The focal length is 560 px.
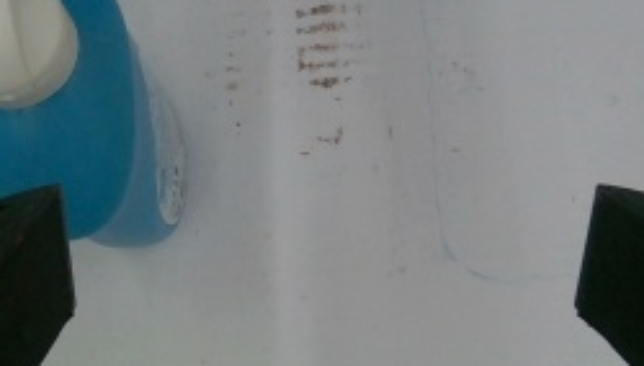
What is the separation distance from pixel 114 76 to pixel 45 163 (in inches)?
1.21

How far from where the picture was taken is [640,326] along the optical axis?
88 mm

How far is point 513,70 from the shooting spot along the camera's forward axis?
0.346 metres

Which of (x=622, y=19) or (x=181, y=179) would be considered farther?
(x=622, y=19)

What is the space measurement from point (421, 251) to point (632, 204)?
237 mm

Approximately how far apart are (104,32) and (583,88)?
29.5 centimetres

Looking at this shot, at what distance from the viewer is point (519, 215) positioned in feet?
1.097

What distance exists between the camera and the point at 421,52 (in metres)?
0.340

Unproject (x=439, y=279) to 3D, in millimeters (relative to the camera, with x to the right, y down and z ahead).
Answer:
(65, 54, 323)

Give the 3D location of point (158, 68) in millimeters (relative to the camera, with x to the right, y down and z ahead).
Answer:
(-95, -67, 317)

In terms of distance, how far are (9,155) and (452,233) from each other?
9.65 inches

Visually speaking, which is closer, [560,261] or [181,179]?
[181,179]

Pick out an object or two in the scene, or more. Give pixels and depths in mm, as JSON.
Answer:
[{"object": "bottle", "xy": [75, 109], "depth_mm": 143}]

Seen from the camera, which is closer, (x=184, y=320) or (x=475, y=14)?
(x=184, y=320)

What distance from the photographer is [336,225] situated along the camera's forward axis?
319 mm

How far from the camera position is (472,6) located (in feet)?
1.142

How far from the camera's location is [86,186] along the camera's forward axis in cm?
15.2

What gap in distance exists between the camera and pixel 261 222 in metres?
0.314
